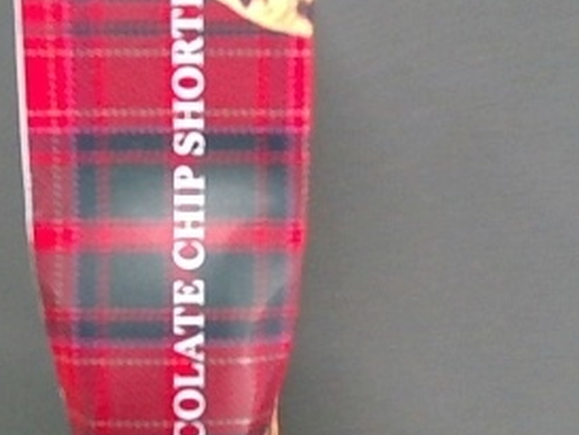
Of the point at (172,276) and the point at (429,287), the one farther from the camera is the point at (429,287).
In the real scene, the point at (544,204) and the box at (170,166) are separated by 146 mm, point to point.
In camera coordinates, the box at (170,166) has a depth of 110 mm.
